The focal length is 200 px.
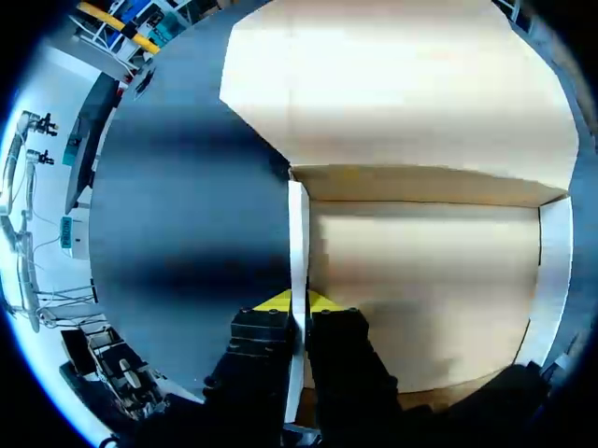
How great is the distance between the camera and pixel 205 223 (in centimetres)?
13.6

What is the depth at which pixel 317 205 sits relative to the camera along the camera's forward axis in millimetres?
112

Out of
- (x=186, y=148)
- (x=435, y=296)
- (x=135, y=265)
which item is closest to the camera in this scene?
(x=435, y=296)

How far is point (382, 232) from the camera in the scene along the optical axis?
99 millimetres

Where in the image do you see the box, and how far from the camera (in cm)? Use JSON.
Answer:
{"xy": [420, 300], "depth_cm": 8.9}

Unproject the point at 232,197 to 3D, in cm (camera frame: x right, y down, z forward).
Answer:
(-4.8, -1.5, 13.1)

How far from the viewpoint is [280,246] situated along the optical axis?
0.12 m

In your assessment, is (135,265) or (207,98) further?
(207,98)

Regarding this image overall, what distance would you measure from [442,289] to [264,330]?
9.6cm

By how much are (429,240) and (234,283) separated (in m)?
0.12

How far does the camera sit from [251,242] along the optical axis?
12.3 centimetres

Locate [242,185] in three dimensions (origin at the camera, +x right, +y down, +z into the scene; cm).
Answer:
(-4.0, -2.3, 13.0)

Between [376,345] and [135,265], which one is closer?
[376,345]

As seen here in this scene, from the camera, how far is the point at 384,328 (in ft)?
0.30

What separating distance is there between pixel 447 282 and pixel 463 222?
0.04m

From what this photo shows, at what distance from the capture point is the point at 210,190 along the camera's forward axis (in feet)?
0.45

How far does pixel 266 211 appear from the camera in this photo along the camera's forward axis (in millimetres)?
122

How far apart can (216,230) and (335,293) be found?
9.2cm
